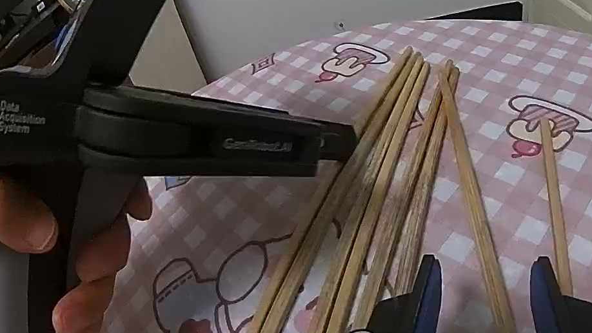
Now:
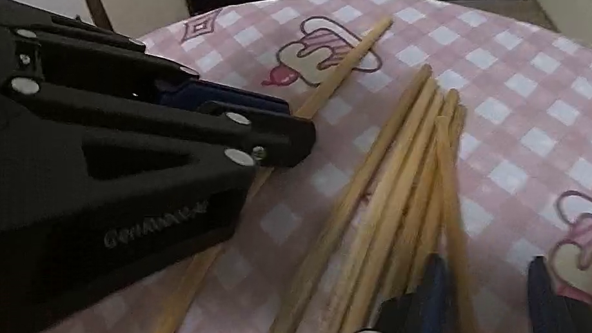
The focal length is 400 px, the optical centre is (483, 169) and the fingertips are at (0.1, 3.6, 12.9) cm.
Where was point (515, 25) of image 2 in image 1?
[501, 27]
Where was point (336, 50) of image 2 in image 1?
[360, 57]
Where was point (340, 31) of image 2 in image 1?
[360, 47]
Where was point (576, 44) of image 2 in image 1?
[546, 29]
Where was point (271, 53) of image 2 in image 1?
[318, 67]
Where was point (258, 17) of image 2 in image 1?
[303, 51]
